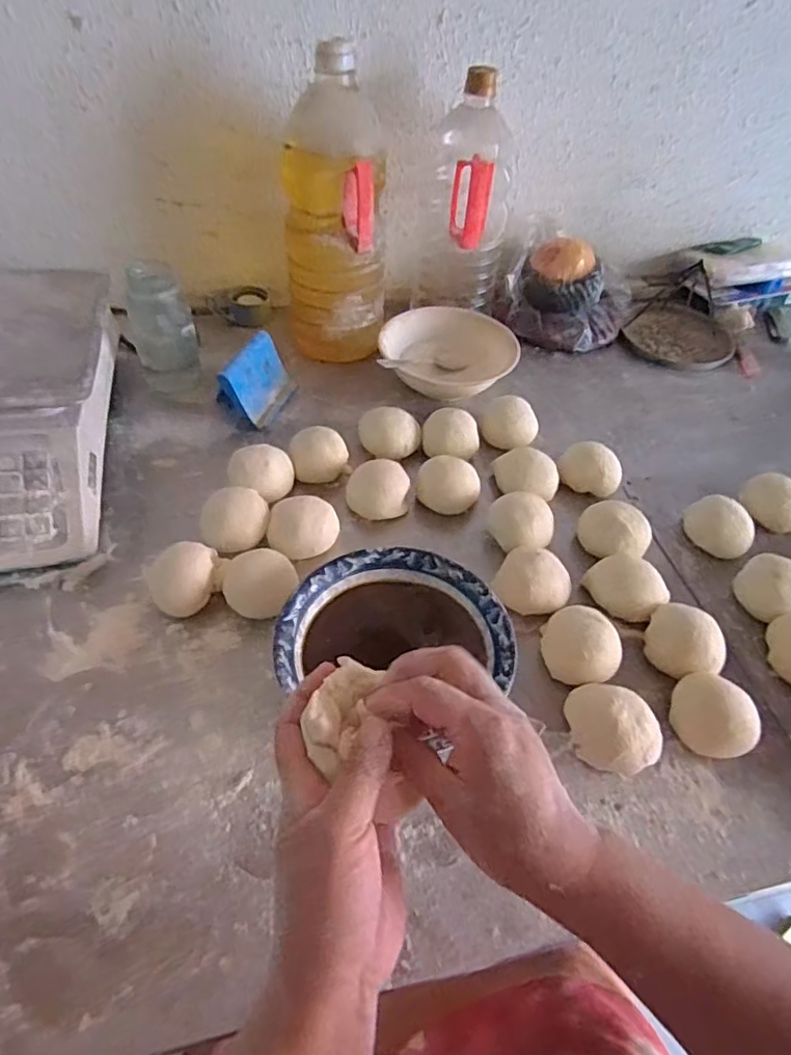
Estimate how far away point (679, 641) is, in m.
0.484
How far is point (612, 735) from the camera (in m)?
0.425
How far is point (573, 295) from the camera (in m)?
0.782
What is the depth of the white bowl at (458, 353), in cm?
76.3
